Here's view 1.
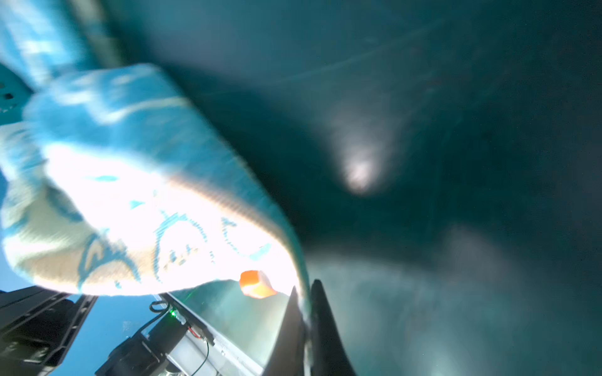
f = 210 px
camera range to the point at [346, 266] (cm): 10.1
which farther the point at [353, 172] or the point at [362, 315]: point at [362, 315]
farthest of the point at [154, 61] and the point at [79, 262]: point at [79, 262]
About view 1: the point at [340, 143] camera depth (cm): 7.2
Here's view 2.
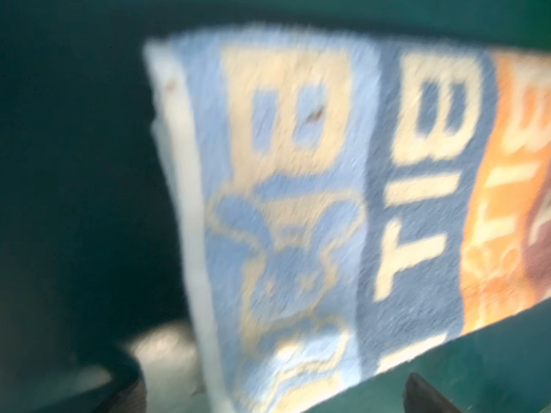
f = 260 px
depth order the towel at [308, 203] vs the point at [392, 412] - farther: point at [392, 412]
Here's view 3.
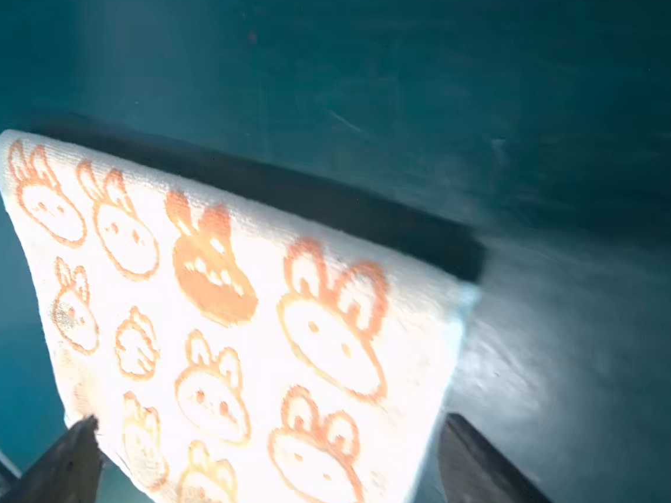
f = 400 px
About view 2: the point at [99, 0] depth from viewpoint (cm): 6.9
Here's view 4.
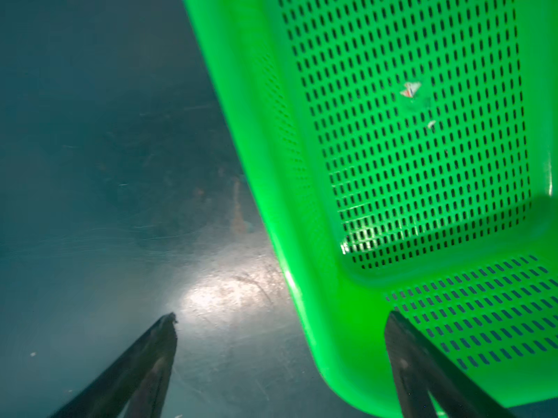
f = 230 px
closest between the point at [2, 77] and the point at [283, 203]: point at [283, 203]
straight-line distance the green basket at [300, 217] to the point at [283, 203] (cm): 2.0
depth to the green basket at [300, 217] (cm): 14.7
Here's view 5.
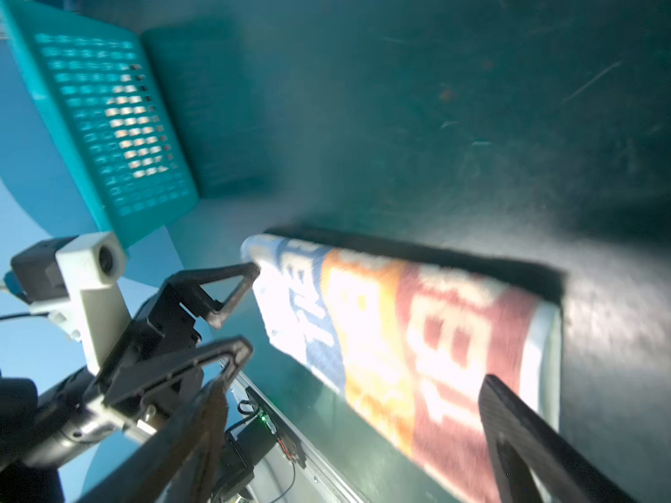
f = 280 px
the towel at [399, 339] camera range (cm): 16.2
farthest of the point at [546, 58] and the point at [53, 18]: point at [53, 18]
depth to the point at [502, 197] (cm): 11.3
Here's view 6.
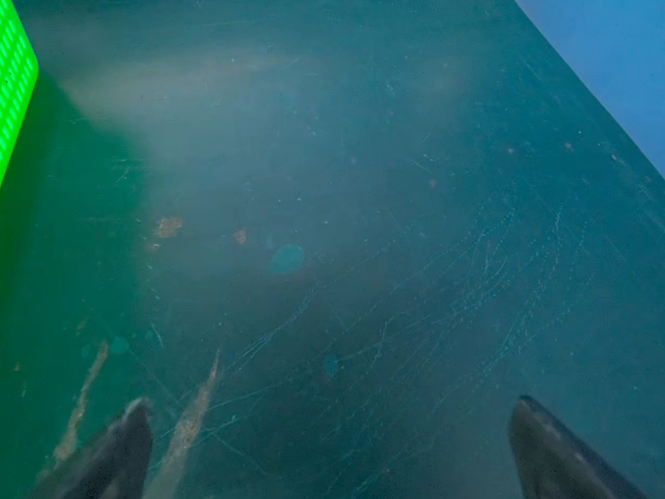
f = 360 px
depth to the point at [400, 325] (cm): 17.9
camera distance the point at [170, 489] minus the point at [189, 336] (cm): -2.5
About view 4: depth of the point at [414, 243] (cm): 23.3
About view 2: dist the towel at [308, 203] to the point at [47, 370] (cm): 10.0
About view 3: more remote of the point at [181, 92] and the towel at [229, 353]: towel at [229, 353]
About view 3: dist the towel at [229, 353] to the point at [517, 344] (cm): 11.3
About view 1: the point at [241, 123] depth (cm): 9.1
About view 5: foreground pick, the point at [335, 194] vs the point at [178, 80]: point at [335, 194]
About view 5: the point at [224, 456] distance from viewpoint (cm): 52.7
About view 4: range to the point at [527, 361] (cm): 16.5
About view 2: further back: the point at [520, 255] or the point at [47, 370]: point at [520, 255]
